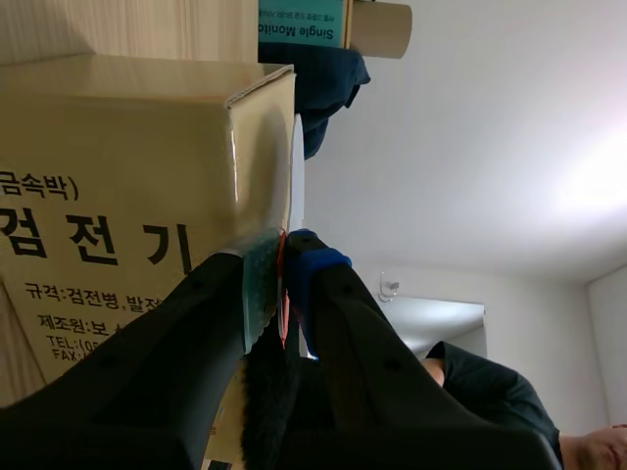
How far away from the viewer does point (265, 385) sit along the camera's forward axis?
0.16 meters

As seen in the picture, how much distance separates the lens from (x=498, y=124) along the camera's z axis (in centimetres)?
127.9

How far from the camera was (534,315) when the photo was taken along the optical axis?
2397 millimetres

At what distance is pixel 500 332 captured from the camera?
2.39 metres

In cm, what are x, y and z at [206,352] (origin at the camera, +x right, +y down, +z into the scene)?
(-2.4, 2.5, 8.0)

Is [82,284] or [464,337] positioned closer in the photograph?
[82,284]

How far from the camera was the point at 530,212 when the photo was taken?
1.75m

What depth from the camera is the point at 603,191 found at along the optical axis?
1.52 m

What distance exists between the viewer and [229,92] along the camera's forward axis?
0.12 m

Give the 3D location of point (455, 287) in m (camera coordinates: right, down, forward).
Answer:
(0.892, 0.360, 2.522)

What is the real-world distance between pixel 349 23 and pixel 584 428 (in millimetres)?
2589

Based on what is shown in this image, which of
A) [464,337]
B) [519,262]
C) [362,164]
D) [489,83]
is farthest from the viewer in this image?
[464,337]

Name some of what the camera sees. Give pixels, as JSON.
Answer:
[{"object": "thin paddle", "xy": [295, 175]}]

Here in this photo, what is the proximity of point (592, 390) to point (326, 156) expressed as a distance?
6.865 feet

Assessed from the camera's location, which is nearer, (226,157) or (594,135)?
(226,157)

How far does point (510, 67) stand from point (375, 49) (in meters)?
0.66

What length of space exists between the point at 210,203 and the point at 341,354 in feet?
0.23

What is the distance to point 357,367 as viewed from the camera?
0.07 meters
